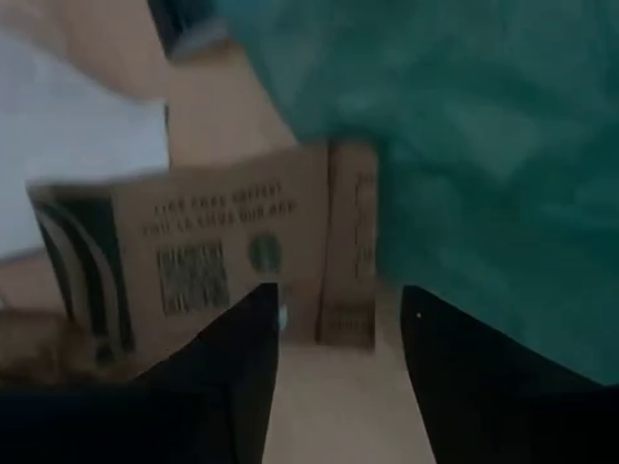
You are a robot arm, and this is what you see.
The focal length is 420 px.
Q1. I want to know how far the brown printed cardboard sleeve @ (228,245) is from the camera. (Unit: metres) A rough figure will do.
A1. 0.13 meters

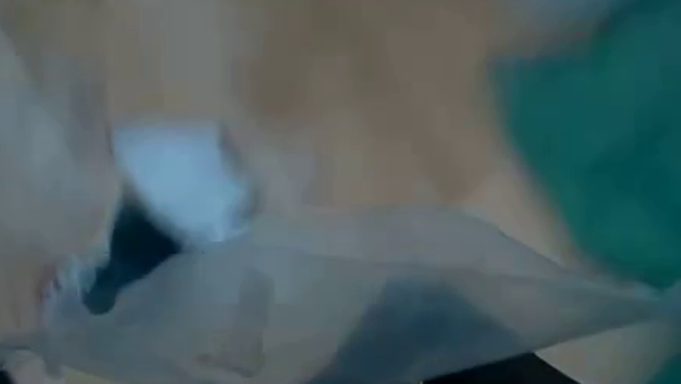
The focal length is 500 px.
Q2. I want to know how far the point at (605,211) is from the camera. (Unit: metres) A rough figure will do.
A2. 0.33 meters

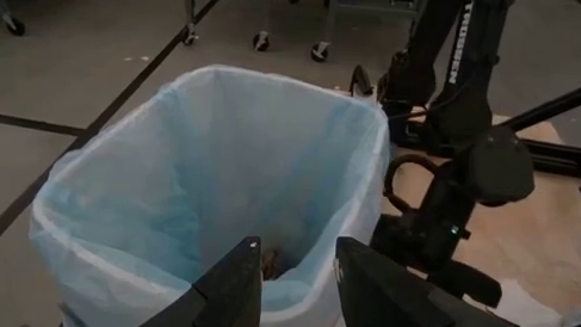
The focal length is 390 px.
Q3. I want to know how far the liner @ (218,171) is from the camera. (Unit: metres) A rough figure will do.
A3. 0.37 meters

